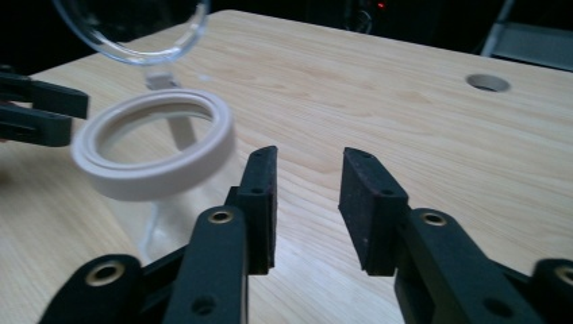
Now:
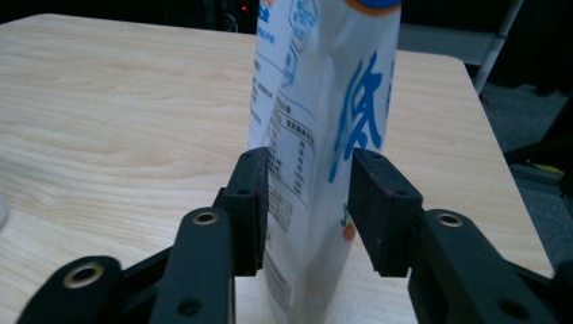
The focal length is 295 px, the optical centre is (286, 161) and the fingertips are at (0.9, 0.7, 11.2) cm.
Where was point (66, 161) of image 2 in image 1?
[286, 173]
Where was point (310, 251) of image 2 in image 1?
out of view
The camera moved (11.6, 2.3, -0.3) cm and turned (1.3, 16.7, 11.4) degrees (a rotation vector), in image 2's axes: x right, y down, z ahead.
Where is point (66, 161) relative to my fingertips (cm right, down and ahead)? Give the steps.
Same point in image 1: (286, 173)
Lens distortion: small
Corrected for the turn = (286, 173) rotated by (-1.3, -16.7, -11.4) degrees = (201, 189)
Parallax in x = 201 - 66 = 135 px
Pixels from centre = 201 - 286 = -85 px
Depth = (focal length * move right - pixels from centre * move ahead) / parallax = (295 * 11.6 - (-85) * (-0.3)) / 135 = (3422 - 25.5) / 135 = 3396.5 / 135 = 25.2 cm
Right of the camera ~ -19.0 cm
Down from the camera ~ 0.0 cm
Offset = (right, down, depth) - fingertips = (-19.0, 0.0, 25.2) - (0.9, 0.7, 11.2) = (-19.9, -0.7, 14.0) cm
Between the fingers? no
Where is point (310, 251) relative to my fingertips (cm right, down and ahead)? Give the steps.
Same point in image 1: out of view, so can't triangulate
Estimated depth ~ 9.9 cm
Right of the camera = (x - centre x) * depth / focal length = (310 - 286) * 9.9 / 295 = 0.8 cm
Down from the camera = (y - centre y) * depth / focal length = (251 - 161) * 9.9 / 295 = 3.0 cm
Offset = (right, down, depth) - fingertips = (0.8, 3.0, 9.9) - (0.9, 0.7, 11.2) = (-0.1, 2.3, -1.3) cm
Between the fingers? no
